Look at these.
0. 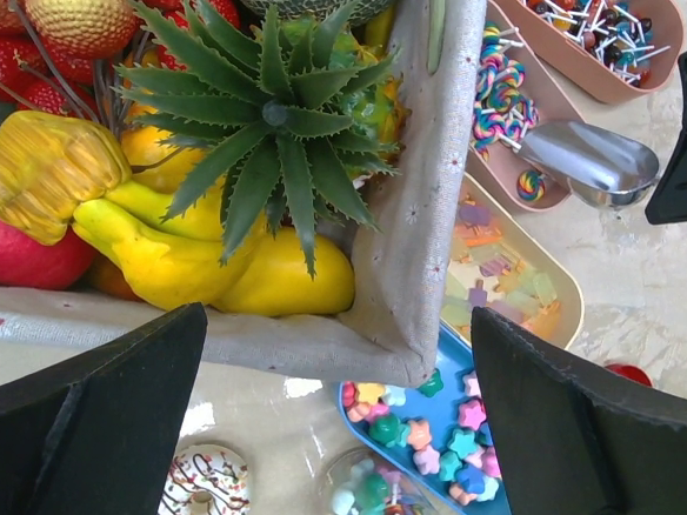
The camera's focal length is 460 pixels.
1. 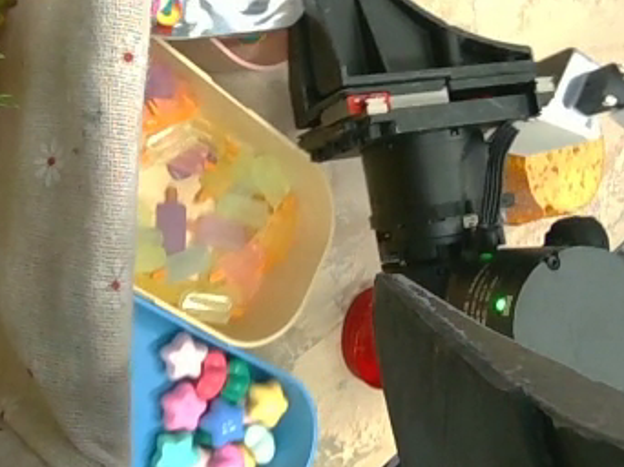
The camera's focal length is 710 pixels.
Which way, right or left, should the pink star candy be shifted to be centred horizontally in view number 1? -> right
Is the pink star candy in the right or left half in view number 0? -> right
